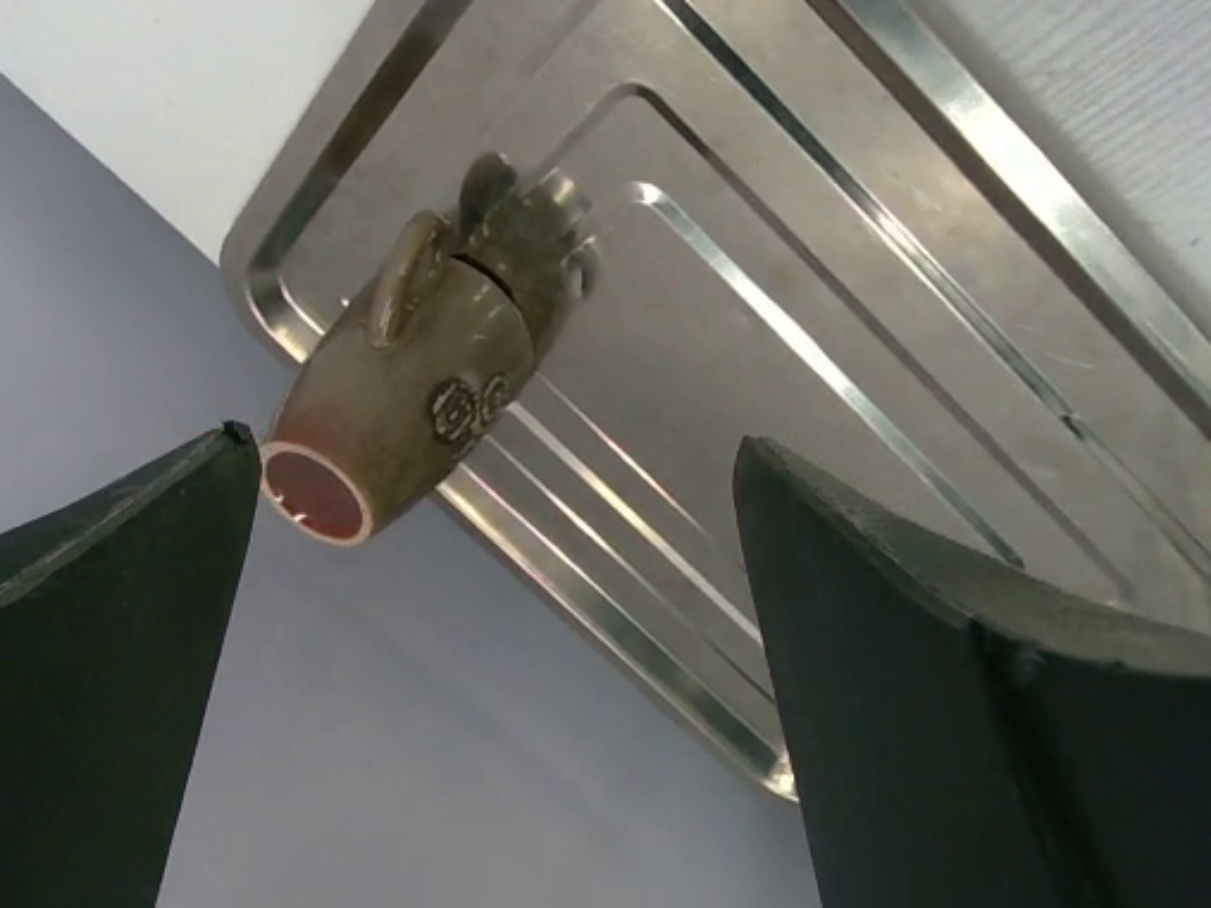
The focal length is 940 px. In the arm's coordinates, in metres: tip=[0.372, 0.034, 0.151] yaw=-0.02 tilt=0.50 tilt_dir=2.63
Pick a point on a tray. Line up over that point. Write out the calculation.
Tray: pixel (909, 313)
Spot straight below the gripper: (734, 126)
Gap right in the picture ≈ 0.055 m
Gap up in the picture ≈ -0.043 m
Picture right, in the arm's axes = (cos(yaw), sin(yaw)) = (cos(-0.02), sin(-0.02)) = (1.000, -0.020)
Picture up, in the arm's axes = (-sin(yaw), cos(yaw)) = (0.020, 1.000)
Move = gap right × picture right + gap up × picture up = 0.055 × (1.000, -0.020) + (-0.043) × (0.020, 1.000) = (0.054, -0.044) m
Target = tip + move = (0.372, 0.034) + (0.054, -0.044) = (0.426, -0.010) m
Length of the move = √(0.054² + (-0.044)²) = 0.070 m
Lined up before moving (within 0.02 m)? 0.070 ≥ 0.02, so no
